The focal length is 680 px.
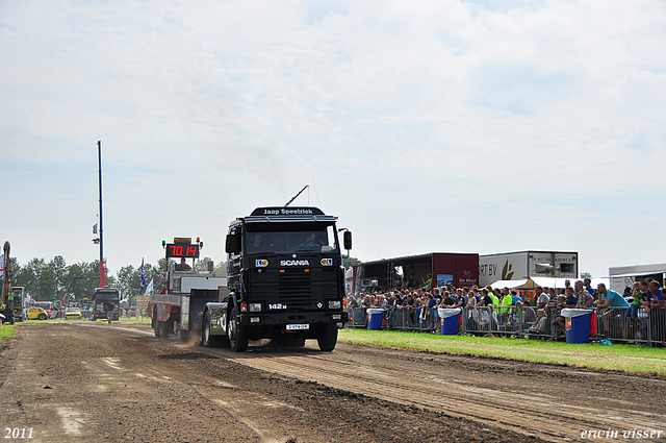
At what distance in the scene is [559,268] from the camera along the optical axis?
3092cm

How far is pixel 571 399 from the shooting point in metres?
8.34

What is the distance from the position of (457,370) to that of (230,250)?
22.1ft

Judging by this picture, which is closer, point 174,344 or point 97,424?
point 97,424

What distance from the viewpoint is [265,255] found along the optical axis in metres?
15.7

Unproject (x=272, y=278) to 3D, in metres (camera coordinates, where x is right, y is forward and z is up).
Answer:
(-1.41, 15.71, -1.33)

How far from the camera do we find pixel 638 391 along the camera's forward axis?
907cm

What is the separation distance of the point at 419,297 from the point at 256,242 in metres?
12.6

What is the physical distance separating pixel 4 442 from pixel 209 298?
48.1 ft

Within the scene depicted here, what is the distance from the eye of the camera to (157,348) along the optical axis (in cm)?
1841

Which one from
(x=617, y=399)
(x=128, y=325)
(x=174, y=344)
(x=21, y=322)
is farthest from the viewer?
(x=21, y=322)

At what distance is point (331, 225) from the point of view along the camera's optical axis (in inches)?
642

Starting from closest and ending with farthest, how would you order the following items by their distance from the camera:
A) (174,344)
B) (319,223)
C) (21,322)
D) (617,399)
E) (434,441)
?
(434,441), (617,399), (319,223), (174,344), (21,322)

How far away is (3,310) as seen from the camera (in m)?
40.5

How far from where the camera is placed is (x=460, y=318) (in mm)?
22844

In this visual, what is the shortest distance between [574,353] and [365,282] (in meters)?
25.1

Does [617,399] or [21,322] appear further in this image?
[21,322]

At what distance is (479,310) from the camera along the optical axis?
22062 millimetres

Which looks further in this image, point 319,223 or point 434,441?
point 319,223

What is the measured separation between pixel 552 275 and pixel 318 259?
17.8 meters

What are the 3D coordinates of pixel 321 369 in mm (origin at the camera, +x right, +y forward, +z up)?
(-218, 12352, -2690)

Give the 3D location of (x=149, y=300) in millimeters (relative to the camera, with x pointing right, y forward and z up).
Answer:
(-7774, 28719, -3348)

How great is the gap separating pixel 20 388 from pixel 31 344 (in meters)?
11.5
